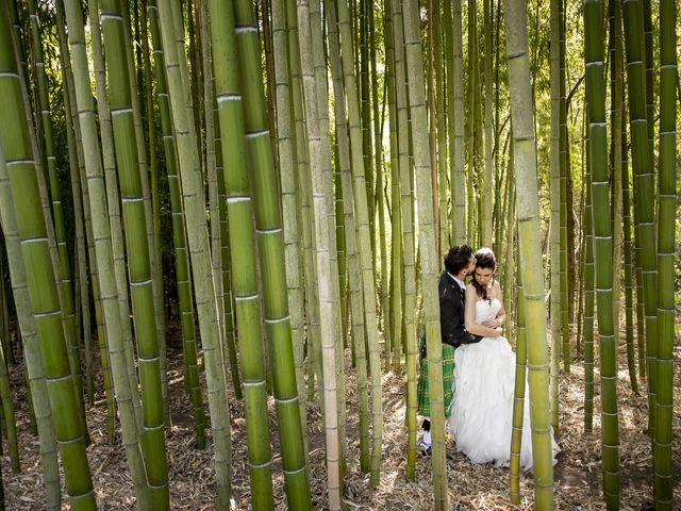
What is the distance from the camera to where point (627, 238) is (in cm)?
312

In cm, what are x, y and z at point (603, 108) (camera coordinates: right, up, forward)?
(79, 44, 165)

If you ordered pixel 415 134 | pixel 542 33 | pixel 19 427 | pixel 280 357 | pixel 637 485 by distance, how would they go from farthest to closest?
pixel 542 33 → pixel 19 427 → pixel 637 485 → pixel 415 134 → pixel 280 357

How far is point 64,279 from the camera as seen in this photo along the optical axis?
2.55 m

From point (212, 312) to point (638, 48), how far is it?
165 centimetres

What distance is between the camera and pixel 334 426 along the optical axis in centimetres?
171

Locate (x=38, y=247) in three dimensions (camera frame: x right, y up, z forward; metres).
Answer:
(-0.64, 0.02, 1.16)

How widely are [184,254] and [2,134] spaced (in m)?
1.40

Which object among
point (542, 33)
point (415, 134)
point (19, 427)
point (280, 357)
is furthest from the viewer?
point (542, 33)

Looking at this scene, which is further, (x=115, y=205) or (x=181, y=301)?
(x=181, y=301)

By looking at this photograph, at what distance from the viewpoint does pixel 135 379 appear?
2426 mm

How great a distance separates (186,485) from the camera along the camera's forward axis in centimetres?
250

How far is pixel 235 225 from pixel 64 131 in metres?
4.10

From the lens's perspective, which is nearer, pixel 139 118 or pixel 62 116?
pixel 139 118

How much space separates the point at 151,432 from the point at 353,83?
4.03 feet

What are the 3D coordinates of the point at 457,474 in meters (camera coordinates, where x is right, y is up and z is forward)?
(0.55, -1.02, 2.57)

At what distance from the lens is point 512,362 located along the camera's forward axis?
9.04 feet

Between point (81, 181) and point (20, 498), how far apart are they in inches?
56.3

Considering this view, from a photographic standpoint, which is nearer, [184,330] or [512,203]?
[184,330]

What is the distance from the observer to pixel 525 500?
2.27 metres

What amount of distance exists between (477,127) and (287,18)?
200cm

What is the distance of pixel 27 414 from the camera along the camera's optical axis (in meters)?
3.33

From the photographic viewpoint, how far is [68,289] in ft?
8.44
